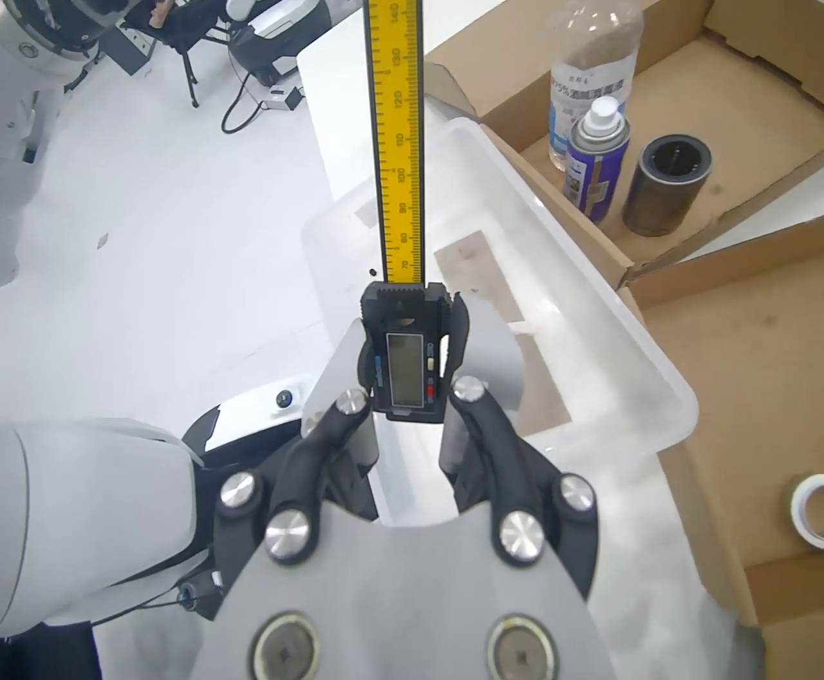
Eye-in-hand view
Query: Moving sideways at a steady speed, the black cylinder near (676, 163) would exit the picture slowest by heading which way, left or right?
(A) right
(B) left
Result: (B) left
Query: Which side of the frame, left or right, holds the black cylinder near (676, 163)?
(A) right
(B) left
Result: (A) right
